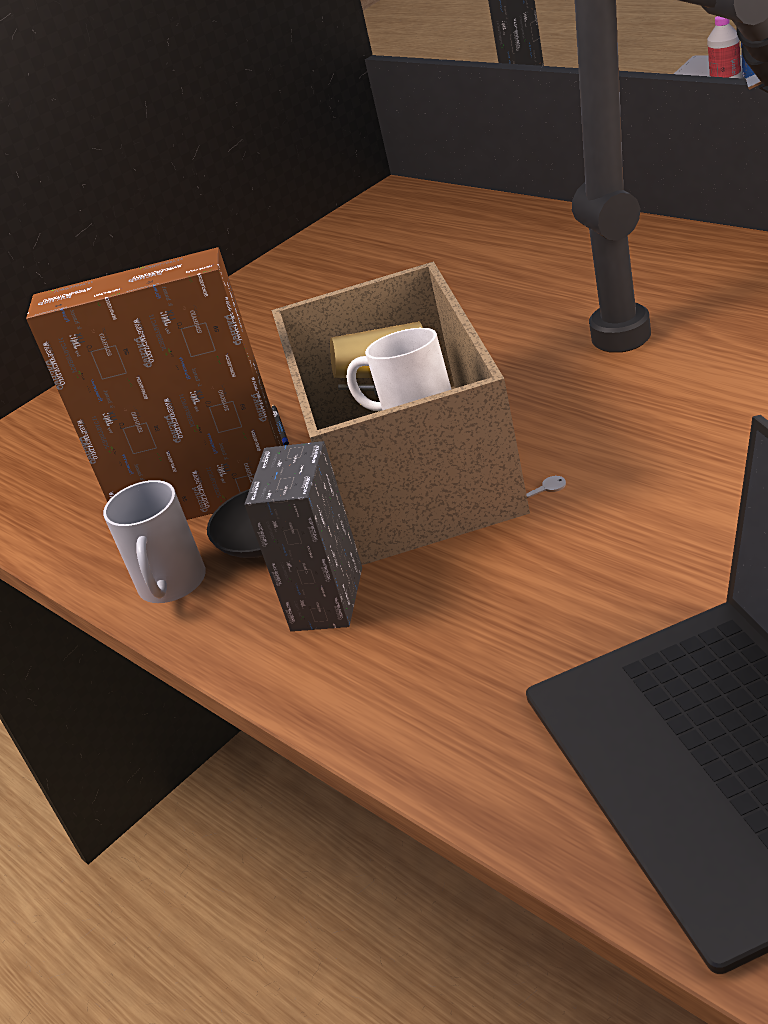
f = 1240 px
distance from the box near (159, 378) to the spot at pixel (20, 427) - 0.47m
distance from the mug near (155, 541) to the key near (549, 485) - 0.43m
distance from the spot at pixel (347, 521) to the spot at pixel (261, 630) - 0.14m
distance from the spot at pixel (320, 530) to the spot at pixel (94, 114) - 0.87m
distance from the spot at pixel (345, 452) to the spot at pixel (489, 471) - 0.16m
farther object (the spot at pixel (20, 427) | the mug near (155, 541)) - the spot at pixel (20, 427)
